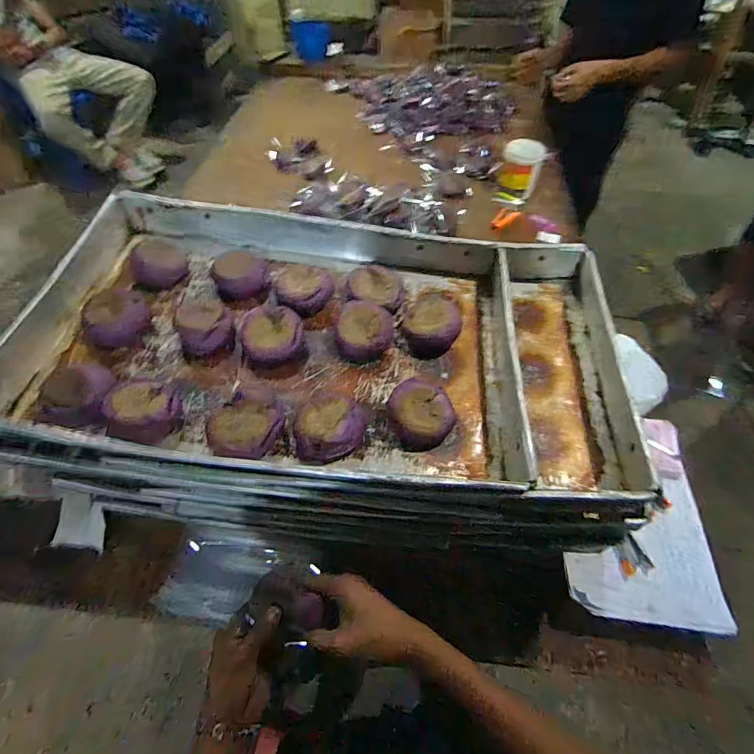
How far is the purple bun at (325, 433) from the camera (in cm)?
49.8
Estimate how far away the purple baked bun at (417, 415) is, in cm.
52.2
